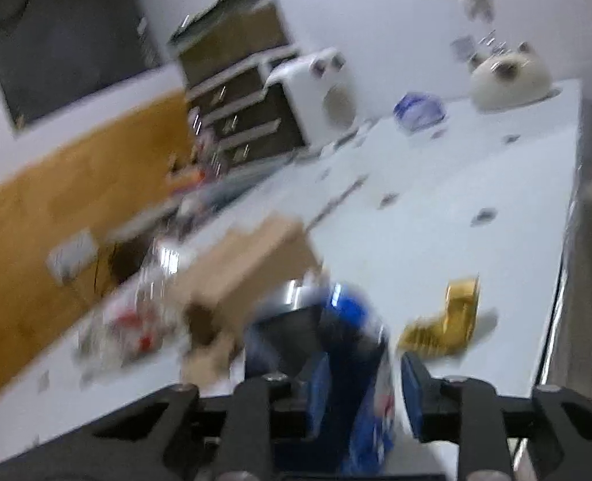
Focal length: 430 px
Input: Which of these two is further from the camera: point [467, 0], point [130, 120]?
Output: Point [130, 120] is the more distant one.
Input: Is point [466, 131] located more distant from the camera compared to point [56, 112]?
Output: no
Input: Tell me the distance from the viewpoint to point [38, 203].
Output: The depth is 114.0 centimeters.
Input: Find the depth of point [231, 288].
Output: Roughly 35.1 centimeters.
Input: Tell me if point [118, 240] is nearer to the camera than 300 centimeters.
Output: yes
Input: Compute the norm of the vector from point [467, 0] to point [231, 288].
Output: ~90.7 centimeters
